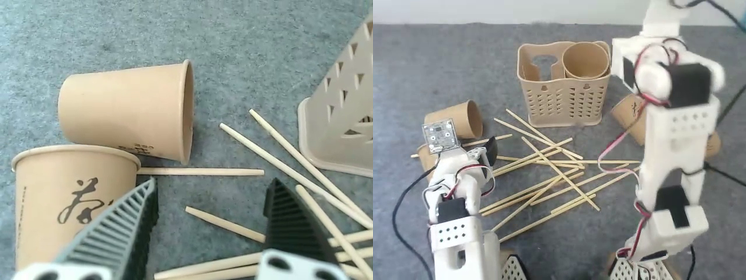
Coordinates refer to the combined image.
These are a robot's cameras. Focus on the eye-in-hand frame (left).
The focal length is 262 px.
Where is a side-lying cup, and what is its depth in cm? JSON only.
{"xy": [125, 111], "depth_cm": 15.4}
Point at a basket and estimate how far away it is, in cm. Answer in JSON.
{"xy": [344, 116], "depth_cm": 15.6}
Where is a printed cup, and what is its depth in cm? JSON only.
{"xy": [64, 199], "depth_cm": 12.2}
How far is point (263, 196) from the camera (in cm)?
18.7
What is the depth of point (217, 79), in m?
0.232
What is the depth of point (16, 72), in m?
0.236
